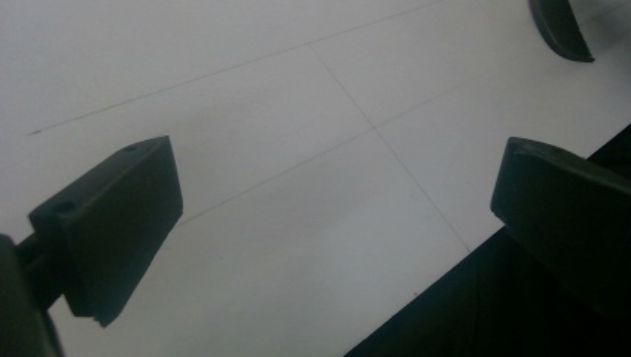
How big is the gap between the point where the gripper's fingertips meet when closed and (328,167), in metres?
0.111

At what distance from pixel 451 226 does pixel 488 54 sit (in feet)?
0.616

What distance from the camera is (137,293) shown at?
0.163m

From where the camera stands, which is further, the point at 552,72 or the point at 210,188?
the point at 552,72

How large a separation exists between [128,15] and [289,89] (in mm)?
134

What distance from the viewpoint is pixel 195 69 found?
0.232 metres

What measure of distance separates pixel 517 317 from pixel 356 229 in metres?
0.113

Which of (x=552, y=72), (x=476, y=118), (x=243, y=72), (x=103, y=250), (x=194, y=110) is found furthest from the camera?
(x=552, y=72)

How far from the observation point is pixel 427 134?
248 millimetres

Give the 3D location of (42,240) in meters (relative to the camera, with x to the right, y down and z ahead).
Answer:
(-0.046, 0.010, 0.054)

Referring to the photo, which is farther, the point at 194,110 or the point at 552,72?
the point at 552,72

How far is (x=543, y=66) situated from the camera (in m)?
0.312

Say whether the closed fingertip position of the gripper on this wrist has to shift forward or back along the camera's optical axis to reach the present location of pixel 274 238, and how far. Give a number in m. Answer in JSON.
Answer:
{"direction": "forward", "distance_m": 0.082}

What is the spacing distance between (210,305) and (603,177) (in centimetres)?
16.6

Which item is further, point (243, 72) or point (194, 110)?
point (243, 72)

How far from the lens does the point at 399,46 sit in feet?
0.935

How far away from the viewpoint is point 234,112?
0.222 m

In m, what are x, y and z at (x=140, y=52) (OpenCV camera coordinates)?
(-0.125, -0.090, 0.229)

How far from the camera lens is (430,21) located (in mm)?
308

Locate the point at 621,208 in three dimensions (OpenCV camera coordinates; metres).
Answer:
(0.055, 0.005, 0.058)

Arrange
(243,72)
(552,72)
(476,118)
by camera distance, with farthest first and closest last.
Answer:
1. (552,72)
2. (476,118)
3. (243,72)

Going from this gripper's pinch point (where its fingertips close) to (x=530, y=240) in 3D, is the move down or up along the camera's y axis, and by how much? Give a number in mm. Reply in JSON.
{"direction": "down", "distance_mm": 20}

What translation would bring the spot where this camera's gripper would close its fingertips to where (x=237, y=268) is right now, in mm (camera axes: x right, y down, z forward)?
(-48, 54, 71)

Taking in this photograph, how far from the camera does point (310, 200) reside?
20.5 centimetres

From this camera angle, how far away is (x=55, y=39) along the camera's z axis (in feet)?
0.718

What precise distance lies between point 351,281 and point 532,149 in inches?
5.25

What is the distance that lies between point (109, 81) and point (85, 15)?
6.4 centimetres
